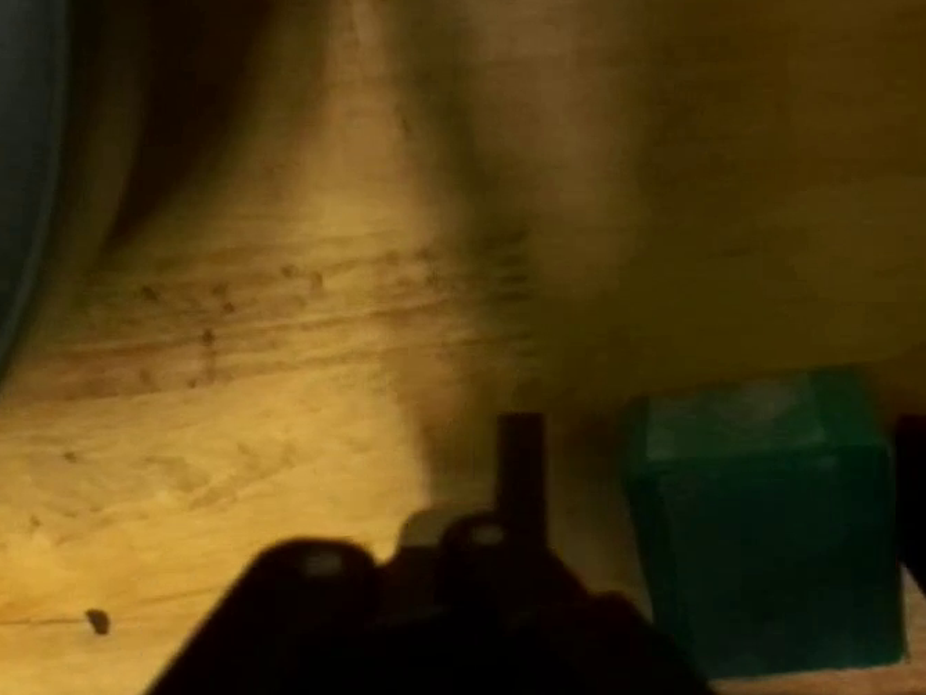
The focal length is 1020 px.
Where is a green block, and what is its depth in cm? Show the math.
Position in the image: (759, 456)
Endpoints: (750, 382), (775, 673)
Size in the image = sqrt((775 - 750)^2 + (673 - 382)^2) = 292 px
Actual size ≈ 4.6 cm
Distance from the camera = focal length * actual size / size in the image = 1020 * 4.6 / 292 = 16.1 cm
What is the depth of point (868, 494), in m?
0.146
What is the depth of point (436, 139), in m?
0.161
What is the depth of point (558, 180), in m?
0.161
